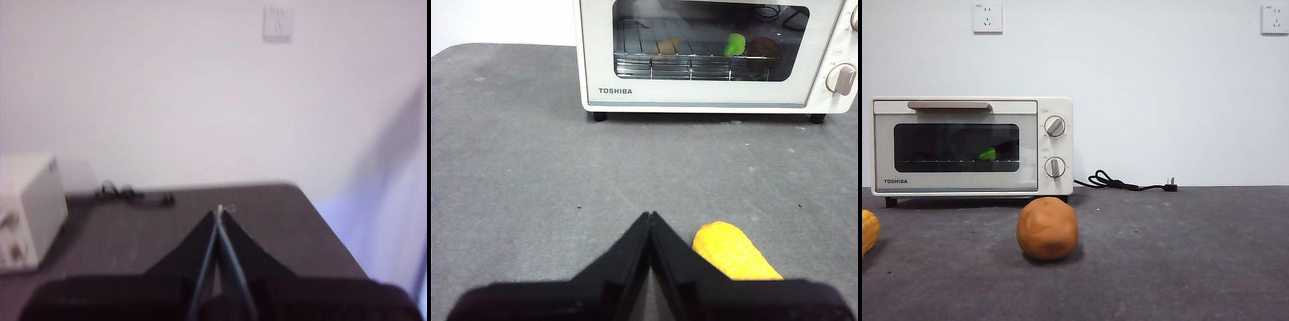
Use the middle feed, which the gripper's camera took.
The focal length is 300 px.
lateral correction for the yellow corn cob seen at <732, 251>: Right.
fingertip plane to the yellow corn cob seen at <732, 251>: 7.0 cm.
